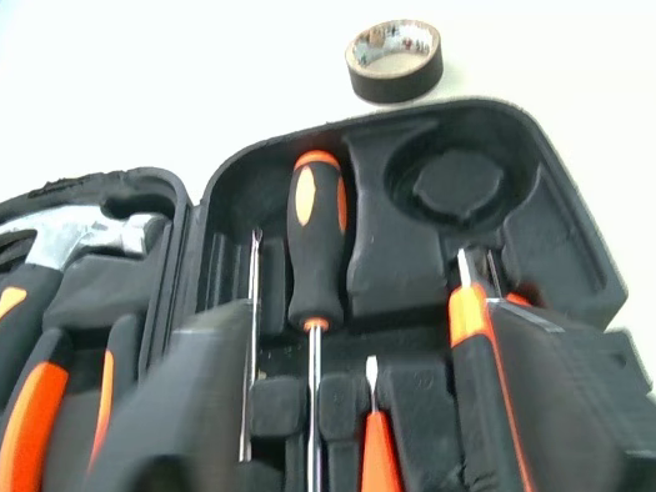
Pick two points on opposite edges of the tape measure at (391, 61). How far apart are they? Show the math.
Real size ~ 4.8 cm
Opposite edges: (349, 69), (441, 53)
Apparent size = sqrt((441 - 349)**2 + (69 - 53)**2) = 93 px
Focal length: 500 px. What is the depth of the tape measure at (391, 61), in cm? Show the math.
Distance = focal length * real size / apparent size = 500 * 4.8 / 93 = 25.8 cm
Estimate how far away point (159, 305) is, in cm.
18.5
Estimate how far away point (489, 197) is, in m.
0.186
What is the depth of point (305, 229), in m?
0.191
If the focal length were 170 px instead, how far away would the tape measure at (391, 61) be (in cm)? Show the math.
Distance = focal length * real size / apparent size = 170 * 4.8 / 93 = 8.8 cm
